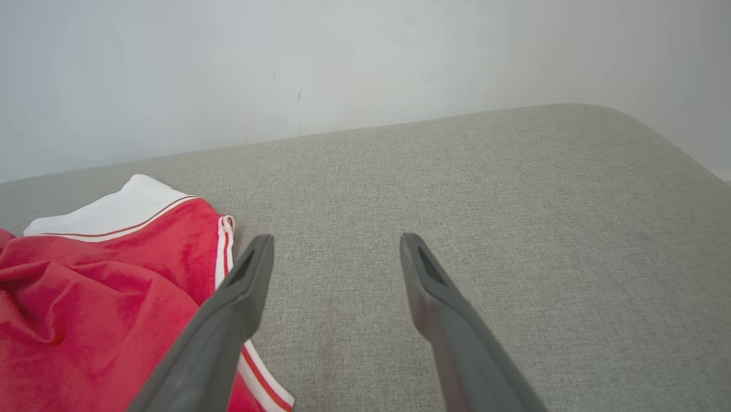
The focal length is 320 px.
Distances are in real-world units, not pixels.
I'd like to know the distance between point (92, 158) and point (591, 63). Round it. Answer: Around 90 cm, point to point.
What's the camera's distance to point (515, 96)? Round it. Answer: 53 cm from the camera.
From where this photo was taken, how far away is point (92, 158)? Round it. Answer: 59 cm or so.
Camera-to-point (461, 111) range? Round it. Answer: Approximately 54 cm.
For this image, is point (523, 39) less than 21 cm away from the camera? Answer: No.
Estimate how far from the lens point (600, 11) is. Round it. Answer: It's roughly 45 cm from the lens.
